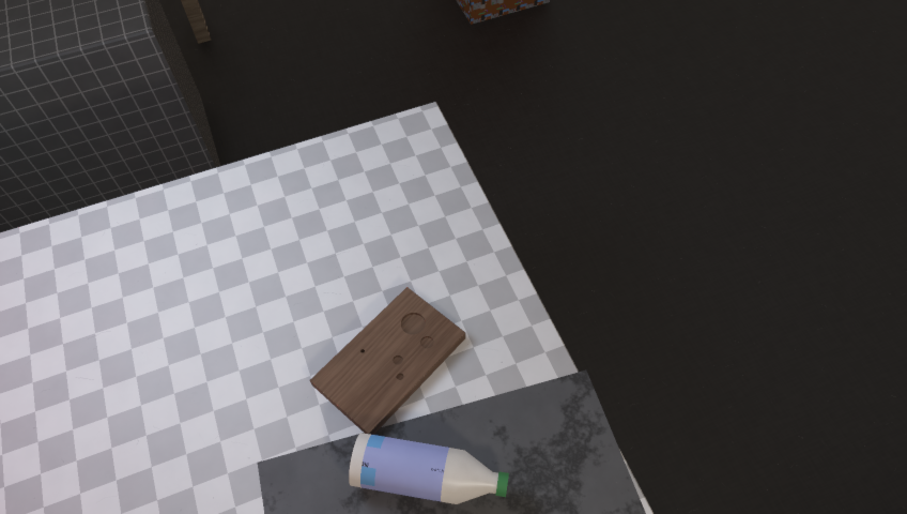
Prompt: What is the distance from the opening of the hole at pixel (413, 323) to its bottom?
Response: 6 mm.

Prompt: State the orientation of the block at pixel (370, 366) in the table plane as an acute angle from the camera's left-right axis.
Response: 49 degrees.

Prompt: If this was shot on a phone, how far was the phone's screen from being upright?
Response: 58 degrees.

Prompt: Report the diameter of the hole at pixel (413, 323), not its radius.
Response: 37 mm.

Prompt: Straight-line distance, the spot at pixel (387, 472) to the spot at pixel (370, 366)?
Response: 173 mm.

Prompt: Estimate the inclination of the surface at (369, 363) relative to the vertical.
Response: 90 degrees.

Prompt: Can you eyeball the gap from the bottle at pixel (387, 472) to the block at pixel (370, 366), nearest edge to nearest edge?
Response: 9 mm.

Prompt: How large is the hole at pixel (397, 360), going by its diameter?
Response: 15 mm.

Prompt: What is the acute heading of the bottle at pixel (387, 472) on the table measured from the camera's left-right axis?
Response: 10 degrees.

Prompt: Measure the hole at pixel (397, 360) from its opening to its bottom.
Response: 5 mm.

